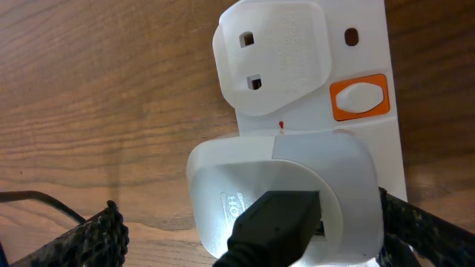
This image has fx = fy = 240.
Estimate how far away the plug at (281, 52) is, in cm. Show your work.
Physical span ≈ 4.6 cm
Endpoints: (216, 64), (328, 44)
Span in pixels = √((328 - 216)² + (64 - 44)²) = 114 px
Distance from the camera = focal length · physical span / span in pixels = 240 · 4.6 / 114 = 9.7 cm
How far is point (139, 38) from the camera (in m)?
0.16
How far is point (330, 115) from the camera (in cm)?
9.5
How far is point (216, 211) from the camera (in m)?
0.09
